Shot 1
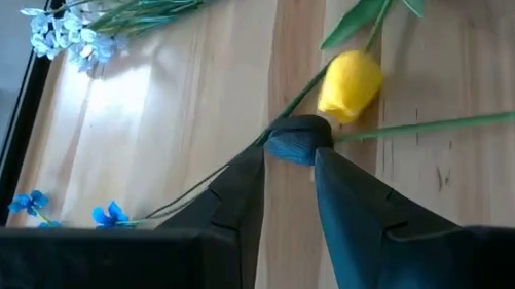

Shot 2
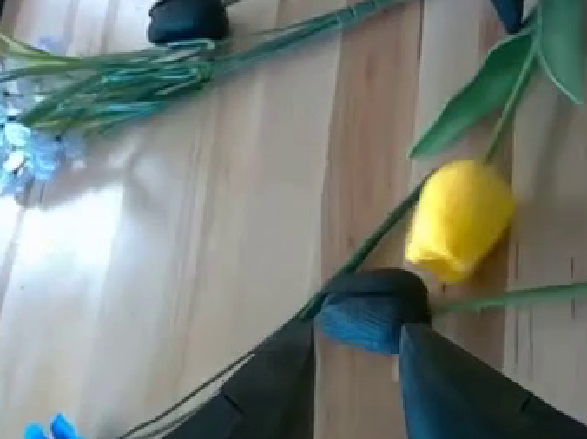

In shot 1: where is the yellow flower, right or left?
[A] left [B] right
[B] right
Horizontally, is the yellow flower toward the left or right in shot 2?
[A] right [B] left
[A] right
